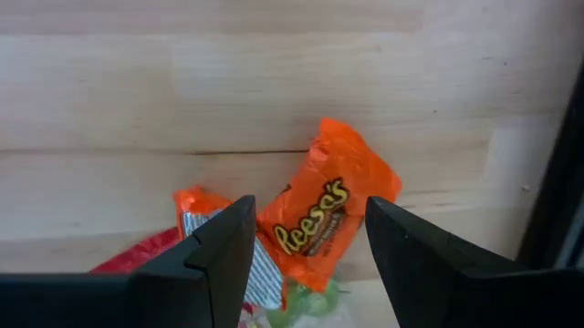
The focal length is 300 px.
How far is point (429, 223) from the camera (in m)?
0.084
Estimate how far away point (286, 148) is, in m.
0.135
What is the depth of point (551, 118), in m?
0.143
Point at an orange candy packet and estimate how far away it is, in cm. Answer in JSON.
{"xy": [311, 220], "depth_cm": 12.3}
